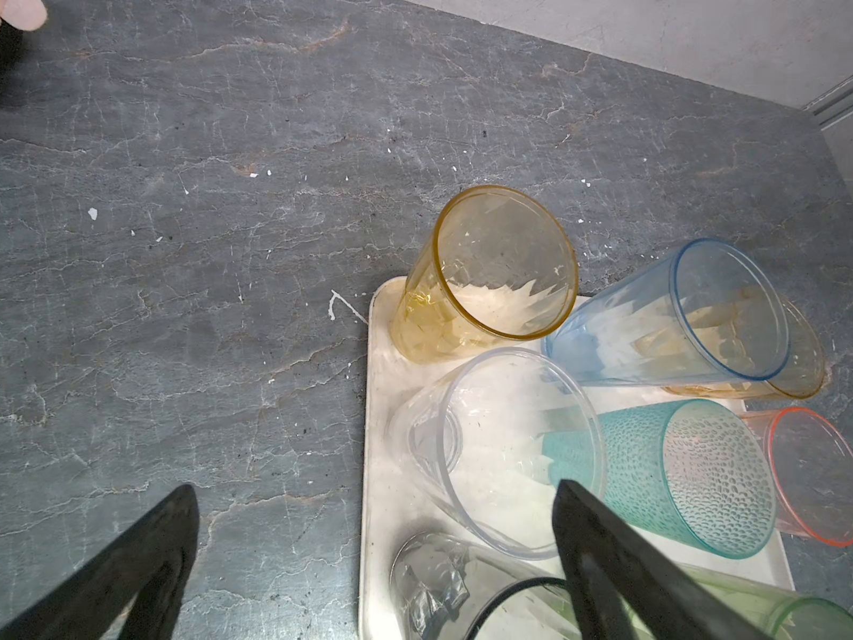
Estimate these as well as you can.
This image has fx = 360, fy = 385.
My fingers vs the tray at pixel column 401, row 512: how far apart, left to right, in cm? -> right 2.0 cm
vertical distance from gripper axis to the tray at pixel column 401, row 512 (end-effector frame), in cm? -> down 16.4 cm
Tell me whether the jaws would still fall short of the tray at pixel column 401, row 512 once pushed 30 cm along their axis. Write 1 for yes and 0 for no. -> 0
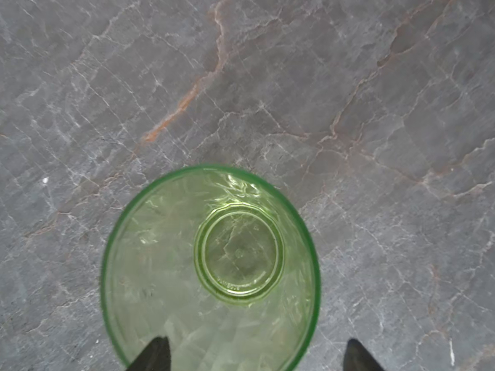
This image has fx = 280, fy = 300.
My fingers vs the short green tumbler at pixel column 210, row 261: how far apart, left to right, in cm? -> left 2.9 cm
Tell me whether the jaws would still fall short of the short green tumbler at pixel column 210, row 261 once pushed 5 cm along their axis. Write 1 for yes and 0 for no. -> 1
